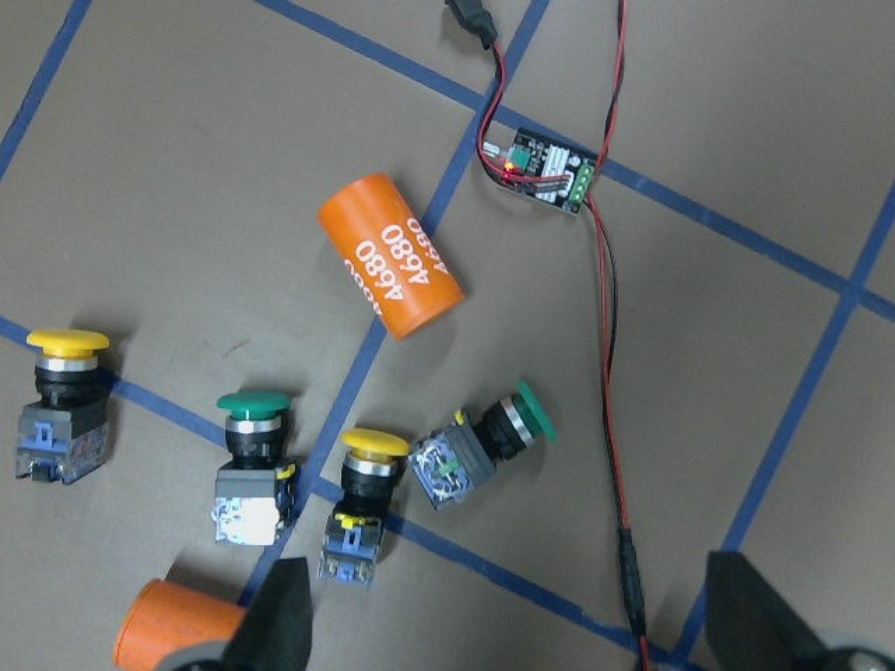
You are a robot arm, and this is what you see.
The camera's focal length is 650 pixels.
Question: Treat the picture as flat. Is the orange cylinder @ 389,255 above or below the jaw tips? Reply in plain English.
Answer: In the picture, the orange cylinder @ 389,255 is above the jaw tips.

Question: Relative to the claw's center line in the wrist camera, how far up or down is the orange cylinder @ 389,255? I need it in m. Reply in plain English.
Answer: Moving 0.080 m up aligns it.

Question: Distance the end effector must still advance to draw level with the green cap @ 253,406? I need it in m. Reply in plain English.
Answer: That'd be 0.180 m.

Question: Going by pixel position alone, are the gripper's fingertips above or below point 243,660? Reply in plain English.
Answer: The gripper's fingertips appear above point 243,660 in the photo.

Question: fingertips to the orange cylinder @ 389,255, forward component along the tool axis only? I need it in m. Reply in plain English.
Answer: Around 0.183 m forward.

